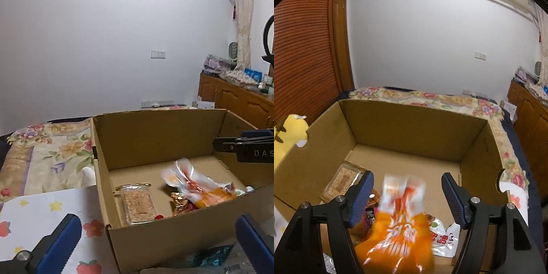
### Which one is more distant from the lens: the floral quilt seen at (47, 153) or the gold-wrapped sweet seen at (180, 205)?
The floral quilt

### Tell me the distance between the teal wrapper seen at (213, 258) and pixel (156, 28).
About 206.6 centimetres

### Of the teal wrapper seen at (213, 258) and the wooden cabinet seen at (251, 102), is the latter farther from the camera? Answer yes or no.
Yes

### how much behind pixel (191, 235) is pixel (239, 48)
About 150.3 centimetres

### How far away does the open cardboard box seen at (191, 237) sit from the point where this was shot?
About 17.0 centimetres

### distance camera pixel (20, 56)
About 147.7 centimetres

